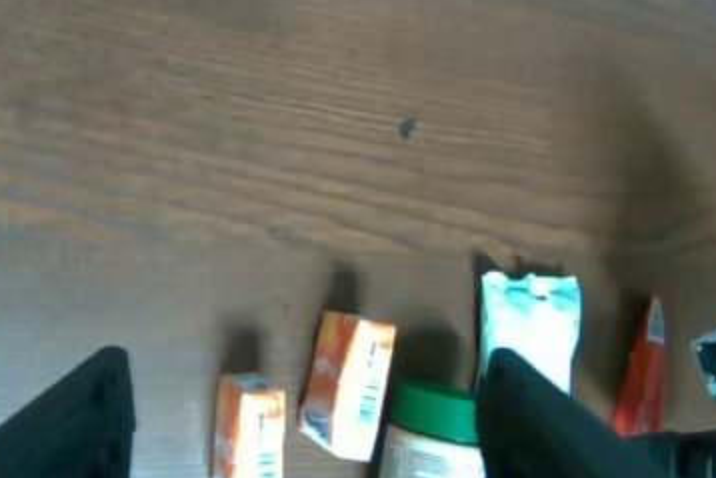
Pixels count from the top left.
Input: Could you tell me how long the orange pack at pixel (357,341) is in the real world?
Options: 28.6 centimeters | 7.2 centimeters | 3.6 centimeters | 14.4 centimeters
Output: 7.2 centimeters
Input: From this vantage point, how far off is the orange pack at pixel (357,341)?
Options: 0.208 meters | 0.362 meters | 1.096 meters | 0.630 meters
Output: 0.362 meters
